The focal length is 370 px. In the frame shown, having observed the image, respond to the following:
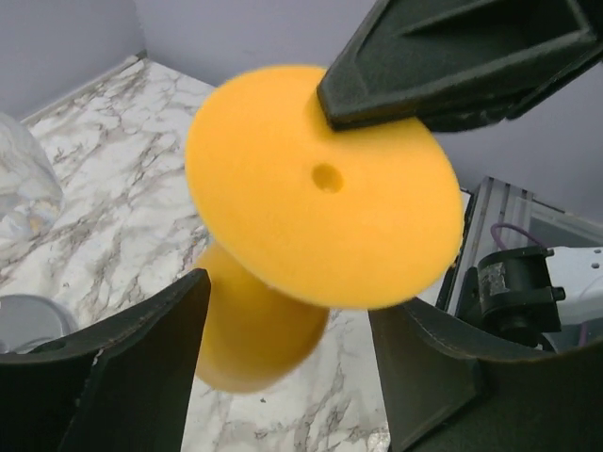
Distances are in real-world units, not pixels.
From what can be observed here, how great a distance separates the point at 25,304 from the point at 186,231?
200mm

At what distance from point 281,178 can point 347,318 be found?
1.310 feet

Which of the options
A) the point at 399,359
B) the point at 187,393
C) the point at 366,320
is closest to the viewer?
the point at 399,359

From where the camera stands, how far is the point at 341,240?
86 millimetres

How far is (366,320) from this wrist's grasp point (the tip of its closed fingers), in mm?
343

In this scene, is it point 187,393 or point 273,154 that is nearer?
point 273,154

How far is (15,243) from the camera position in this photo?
1.555 ft

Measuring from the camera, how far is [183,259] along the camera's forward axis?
0.489 meters

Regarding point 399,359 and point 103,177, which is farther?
point 103,177

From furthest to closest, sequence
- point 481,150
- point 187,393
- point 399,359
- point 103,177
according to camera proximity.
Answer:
point 481,150
point 103,177
point 187,393
point 399,359

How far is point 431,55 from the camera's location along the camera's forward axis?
111 mm

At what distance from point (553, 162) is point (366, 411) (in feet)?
1.601

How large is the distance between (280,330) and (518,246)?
0.545 meters

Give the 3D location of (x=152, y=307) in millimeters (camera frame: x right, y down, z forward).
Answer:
(-43, 22, 103)

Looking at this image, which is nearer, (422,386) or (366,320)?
(422,386)

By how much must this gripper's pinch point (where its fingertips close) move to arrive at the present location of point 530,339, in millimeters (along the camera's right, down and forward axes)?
(225, 86, 204)

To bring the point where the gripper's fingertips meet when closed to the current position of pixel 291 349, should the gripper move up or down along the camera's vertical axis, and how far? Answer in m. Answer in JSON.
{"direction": "down", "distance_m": 0.029}

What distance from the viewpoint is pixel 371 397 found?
41.1cm

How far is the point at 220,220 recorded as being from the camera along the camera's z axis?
0.082 meters

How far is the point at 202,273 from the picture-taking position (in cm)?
14.2

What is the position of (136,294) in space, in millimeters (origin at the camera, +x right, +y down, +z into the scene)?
(-207, 78, 452)

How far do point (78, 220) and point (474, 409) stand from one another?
564 millimetres

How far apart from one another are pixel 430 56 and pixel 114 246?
0.483 metres

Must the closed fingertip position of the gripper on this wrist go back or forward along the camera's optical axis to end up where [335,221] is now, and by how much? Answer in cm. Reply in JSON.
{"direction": "back", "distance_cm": 6.1}

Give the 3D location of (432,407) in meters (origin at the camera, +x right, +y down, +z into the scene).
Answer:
(0.026, 0.036, 0.075)

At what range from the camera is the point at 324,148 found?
0.324ft

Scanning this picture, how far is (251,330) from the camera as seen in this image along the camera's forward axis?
0.142 m
